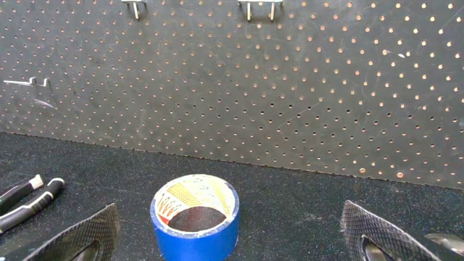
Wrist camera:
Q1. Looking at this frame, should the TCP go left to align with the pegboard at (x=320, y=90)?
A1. nope

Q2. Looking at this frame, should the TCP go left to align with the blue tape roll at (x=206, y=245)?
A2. yep

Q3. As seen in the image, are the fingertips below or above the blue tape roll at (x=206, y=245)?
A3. above

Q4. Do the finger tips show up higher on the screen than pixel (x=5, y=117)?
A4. nope

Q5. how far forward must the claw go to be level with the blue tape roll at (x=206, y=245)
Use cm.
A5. 7.3 cm

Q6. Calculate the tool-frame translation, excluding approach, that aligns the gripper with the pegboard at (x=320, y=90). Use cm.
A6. right: 11.5 cm, then down: 2.7 cm

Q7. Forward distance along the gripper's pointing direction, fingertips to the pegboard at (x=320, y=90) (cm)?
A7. 23.5 cm

